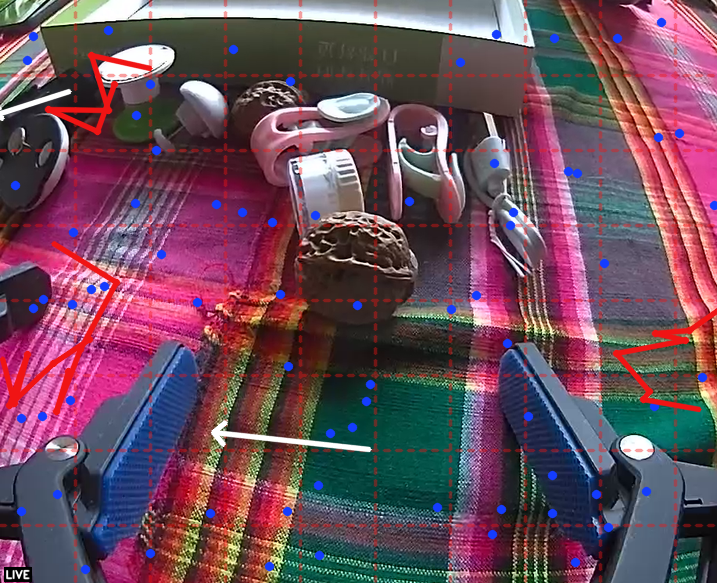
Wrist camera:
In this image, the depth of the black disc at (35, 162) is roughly 15 cm.
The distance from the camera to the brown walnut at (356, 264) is 12 cm.
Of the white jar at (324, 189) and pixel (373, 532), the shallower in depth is pixel (373, 532).
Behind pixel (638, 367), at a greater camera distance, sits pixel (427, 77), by 6 cm.
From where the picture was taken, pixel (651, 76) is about 23 cm away.
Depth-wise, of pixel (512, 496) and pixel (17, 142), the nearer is pixel (512, 496).
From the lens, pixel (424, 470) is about 11 cm away.
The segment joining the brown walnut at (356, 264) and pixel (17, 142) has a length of 15 cm.
